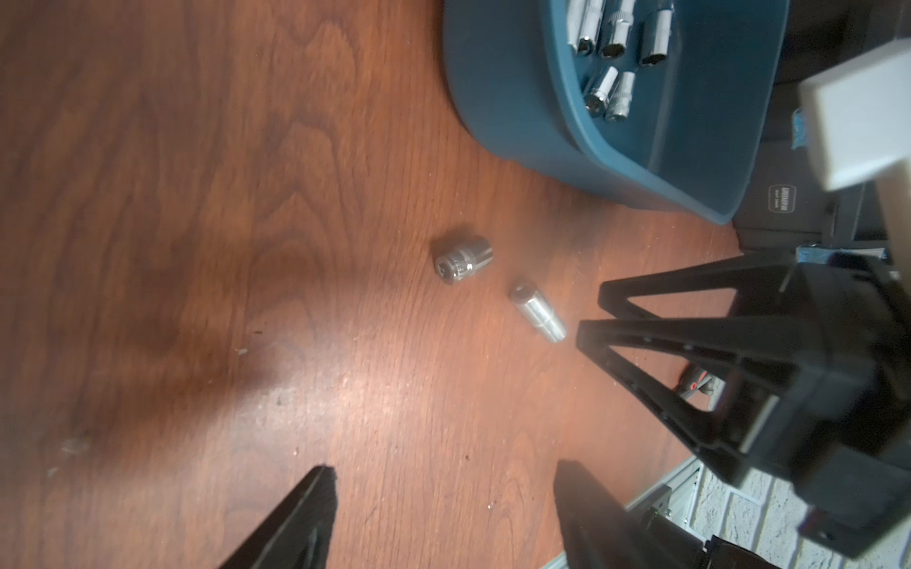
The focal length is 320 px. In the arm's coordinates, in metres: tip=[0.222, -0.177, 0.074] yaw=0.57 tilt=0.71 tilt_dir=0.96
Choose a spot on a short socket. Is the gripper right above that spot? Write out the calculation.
Short socket: pixel (463, 258)
Where the gripper would land: (363, 384)
Gap right in the picture ≈ 0.046 m
Gap up in the picture ≈ 0.051 m
Picture right, in the arm's axes = (cos(yaw), sin(yaw)) = (cos(0.57), sin(0.57)) = (0.842, 0.540)
Picture up, in the arm's axes = (-sin(yaw), cos(yaw)) = (-0.540, 0.842)
Move = gap right * picture right + gap up * picture up = 0.046 * (0.842, 0.540) + 0.051 * (-0.540, 0.842) = (0.011, 0.068) m
New position = tip + move = (0.222, -0.177) + (0.011, 0.068) = (0.233, -0.109) m
Length of the move = sqrt(0.011^2 + 0.068^2) = 0.069 m
Lined up (within 0.02 m)? 0.069 >= 0.02, so no
